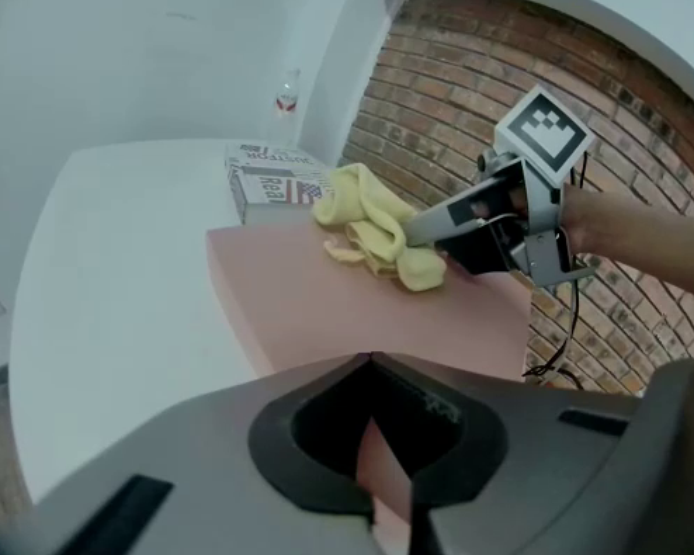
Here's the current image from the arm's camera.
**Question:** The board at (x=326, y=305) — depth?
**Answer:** 0.145 m

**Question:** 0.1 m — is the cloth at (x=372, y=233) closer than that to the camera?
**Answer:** no

